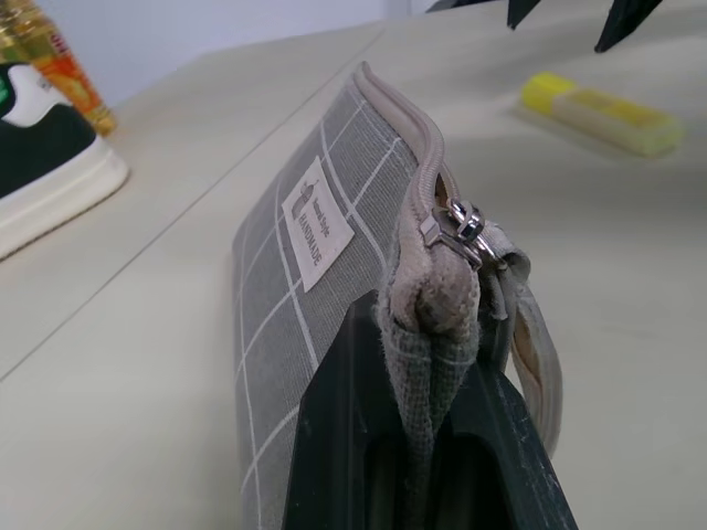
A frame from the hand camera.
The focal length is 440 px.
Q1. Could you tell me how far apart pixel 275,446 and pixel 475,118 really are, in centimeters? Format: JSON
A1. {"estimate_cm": 26.3}

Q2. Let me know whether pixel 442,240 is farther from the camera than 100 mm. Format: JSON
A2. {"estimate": false}

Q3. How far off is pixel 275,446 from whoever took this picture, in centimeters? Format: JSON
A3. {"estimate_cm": 12.7}

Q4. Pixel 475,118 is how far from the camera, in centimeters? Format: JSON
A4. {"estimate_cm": 30.7}

